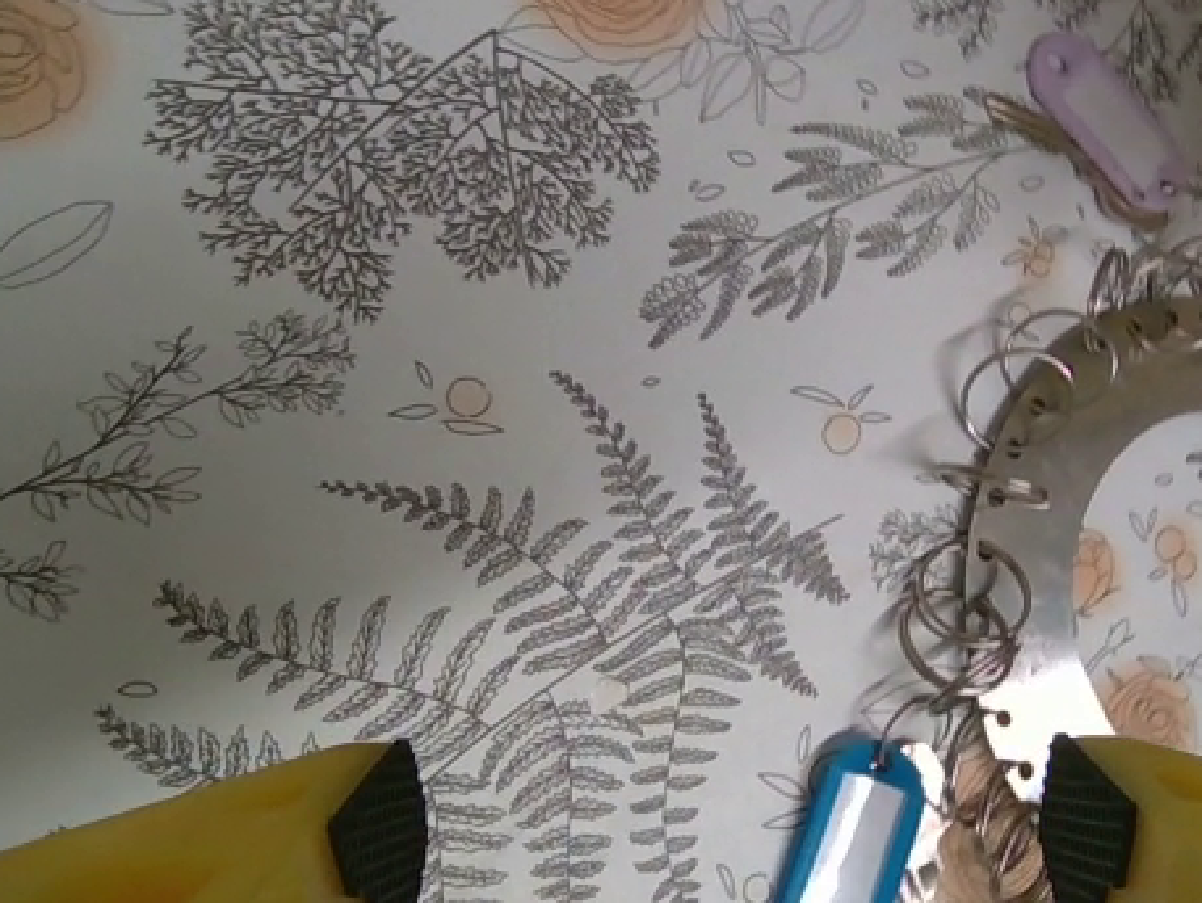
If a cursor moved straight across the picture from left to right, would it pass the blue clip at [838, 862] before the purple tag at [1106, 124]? Yes
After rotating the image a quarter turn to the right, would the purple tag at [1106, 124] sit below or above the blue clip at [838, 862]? Below
